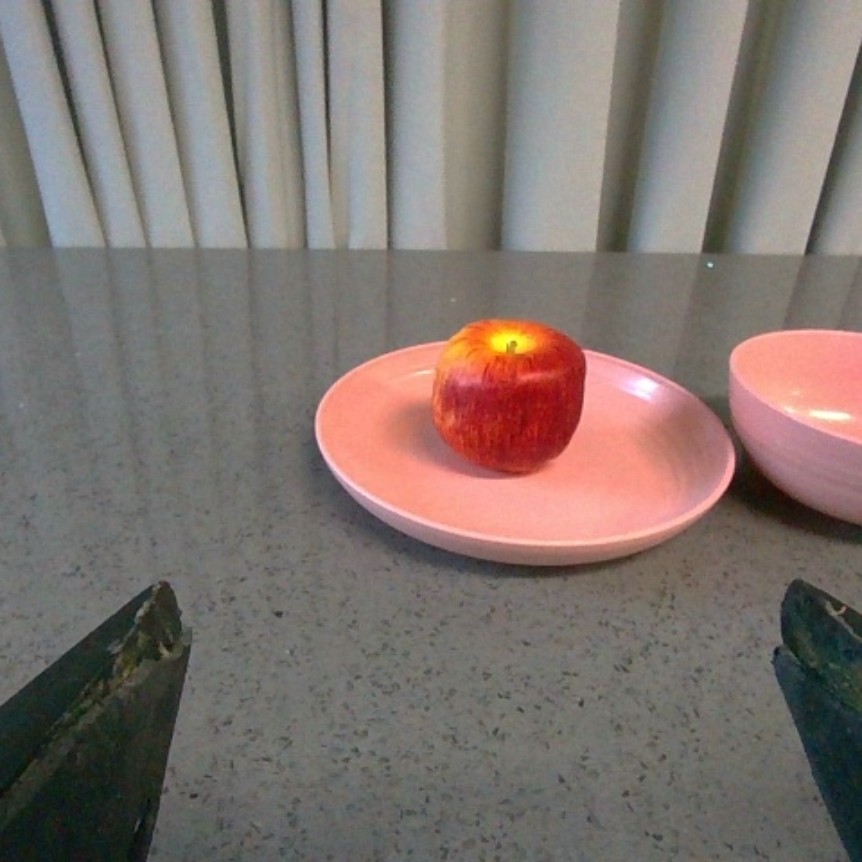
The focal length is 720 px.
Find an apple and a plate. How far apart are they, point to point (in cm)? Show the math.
Apple: at (509, 376), depth: about 30.8 cm
Plate: at (645, 466), depth: about 35.2 cm
Offset across the image: about 8.4 cm
Depth offset = 35.2 - 30.8 = 4.4 cm
Total distance = sqrt(offset across the image^2 + depth offset^2) = sqrt(8.4^2 + 4.4^2) = 9.5 cm
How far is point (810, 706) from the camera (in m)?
0.090
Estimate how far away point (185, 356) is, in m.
0.481
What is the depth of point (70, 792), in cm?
7.1
